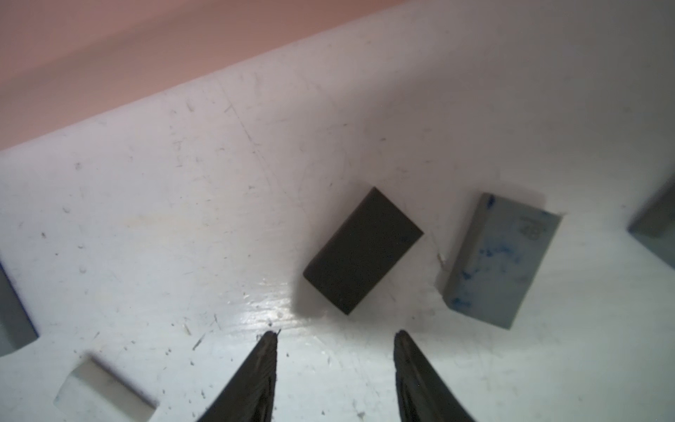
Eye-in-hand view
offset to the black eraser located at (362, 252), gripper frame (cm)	1.0 to the right; 3.0 up; 1.7 forward
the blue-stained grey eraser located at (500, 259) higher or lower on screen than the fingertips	higher
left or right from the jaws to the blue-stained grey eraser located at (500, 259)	right
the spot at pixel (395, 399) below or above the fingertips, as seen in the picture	below
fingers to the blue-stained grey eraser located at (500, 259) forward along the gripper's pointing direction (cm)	1.0
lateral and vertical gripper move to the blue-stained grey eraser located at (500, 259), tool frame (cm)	6.1 to the right; 3.2 up
